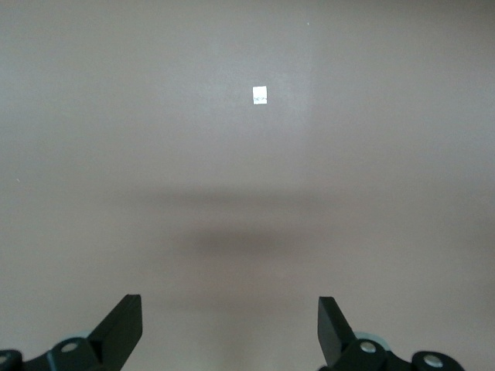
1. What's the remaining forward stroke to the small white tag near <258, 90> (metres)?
Around 0.382 metres forward.
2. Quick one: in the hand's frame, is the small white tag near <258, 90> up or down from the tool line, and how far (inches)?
The gripper should go 8.0 inches up.
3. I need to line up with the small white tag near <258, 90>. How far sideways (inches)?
It's 1.0 inches to the right.
